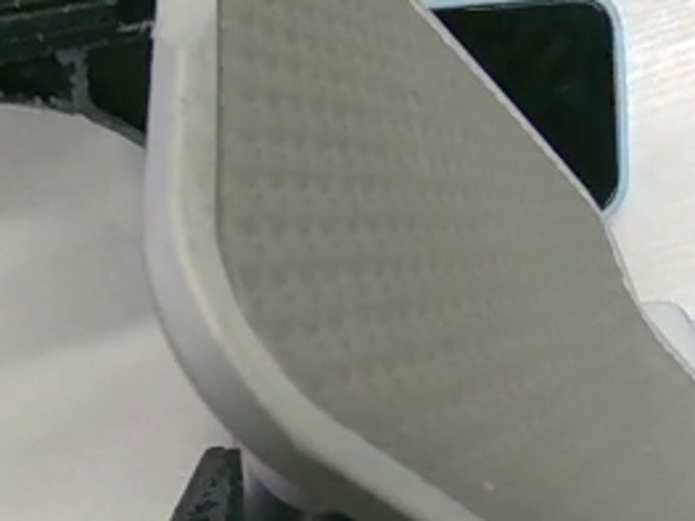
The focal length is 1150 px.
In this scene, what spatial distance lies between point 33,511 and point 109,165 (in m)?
0.126

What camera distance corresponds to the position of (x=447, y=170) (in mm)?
95

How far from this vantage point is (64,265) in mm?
407

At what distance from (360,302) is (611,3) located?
325mm

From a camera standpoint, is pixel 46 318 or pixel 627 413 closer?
pixel 627 413

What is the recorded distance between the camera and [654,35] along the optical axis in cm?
37.4

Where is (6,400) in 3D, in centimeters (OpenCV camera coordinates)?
(-12.3, 5.1, 40.7)

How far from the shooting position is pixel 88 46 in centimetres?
26.2

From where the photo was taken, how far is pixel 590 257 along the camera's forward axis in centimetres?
11.7

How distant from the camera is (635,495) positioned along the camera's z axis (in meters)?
0.092

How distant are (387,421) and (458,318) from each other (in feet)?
0.060

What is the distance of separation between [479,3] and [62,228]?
165 millimetres

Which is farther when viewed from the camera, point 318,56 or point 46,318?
point 46,318

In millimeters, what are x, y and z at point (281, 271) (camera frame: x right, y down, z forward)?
(-4, 1, 65)

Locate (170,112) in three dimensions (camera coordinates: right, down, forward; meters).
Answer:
(-0.010, -0.009, 0.067)

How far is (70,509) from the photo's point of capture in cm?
39.8

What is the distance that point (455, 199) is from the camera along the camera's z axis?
0.307ft

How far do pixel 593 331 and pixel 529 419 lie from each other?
25 millimetres

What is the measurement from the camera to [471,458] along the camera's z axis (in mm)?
72

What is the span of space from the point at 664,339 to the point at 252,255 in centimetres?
7.5
